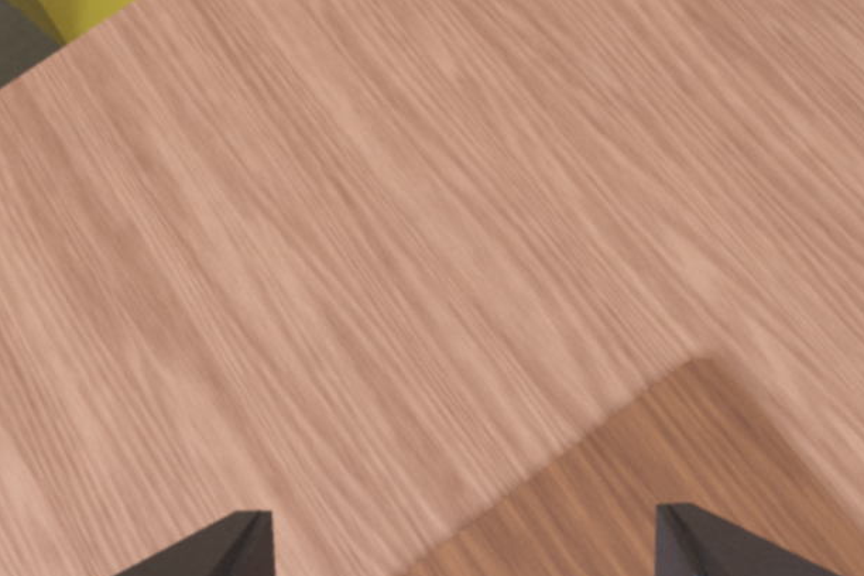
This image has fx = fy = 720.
I need to move sideways to line up with the spot at pixel (12, 549), and the move is twenty-one centimetres to the left.
Along where the gripper points, the separation between its tips and the spot at pixel (12, 549) is nineteen centimetres.
Getting the fingertips onto the spot at pixel (315, 89) requires moving eight centimetres to the left, ten centimetres up and twenty-seven centimetres forward.
In the wrist view, the vertical jog that puts the tool tip in line with the spot at pixel (12, 549) is twelve centimetres down.
With respect to the gripper tips, the lateral displacement of the spot at pixel (363, 0) is five centimetres to the left.
In the eye-in-hand camera, the up/down gap between the gripper's aim and the spot at pixel (363, 0) is fifteen centimetres up.
Moving straight along its axis, the tool tip reaches the level of the spot at pixel (363, 0) after twenty-nine centimetres.
